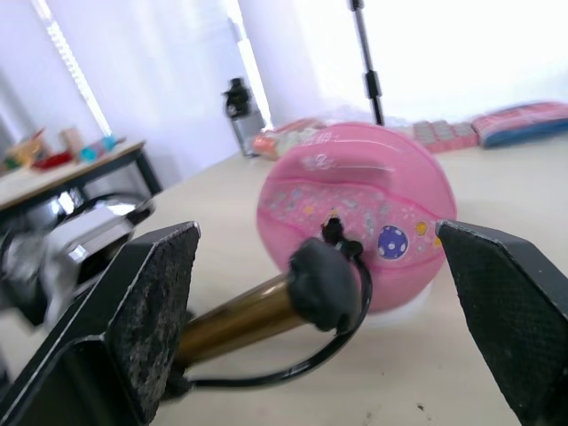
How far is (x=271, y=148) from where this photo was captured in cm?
80.6

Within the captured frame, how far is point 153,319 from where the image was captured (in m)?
0.070

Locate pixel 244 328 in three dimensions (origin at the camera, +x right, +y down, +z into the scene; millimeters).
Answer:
(-25, 74, 214)

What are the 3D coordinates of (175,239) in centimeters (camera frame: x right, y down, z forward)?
(-2.6, 0.7, 8.4)

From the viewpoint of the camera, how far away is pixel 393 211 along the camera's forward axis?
0.828ft

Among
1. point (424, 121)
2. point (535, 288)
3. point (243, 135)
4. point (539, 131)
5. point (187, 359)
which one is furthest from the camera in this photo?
point (243, 135)

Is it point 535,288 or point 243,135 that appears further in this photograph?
point 243,135

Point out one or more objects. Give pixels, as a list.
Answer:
- thin black hose (293, 374)

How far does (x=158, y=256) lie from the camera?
73 millimetres

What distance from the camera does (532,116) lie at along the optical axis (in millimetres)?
512

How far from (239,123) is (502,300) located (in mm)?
874

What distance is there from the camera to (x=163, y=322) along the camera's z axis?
0.075 meters

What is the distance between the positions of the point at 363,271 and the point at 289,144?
55.0 centimetres

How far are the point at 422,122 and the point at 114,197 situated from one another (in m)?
0.638

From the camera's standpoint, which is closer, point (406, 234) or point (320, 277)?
point (320, 277)

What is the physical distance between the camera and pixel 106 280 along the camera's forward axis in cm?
6.5

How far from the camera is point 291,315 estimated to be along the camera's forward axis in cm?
19.9

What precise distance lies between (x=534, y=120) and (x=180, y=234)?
0.598 metres
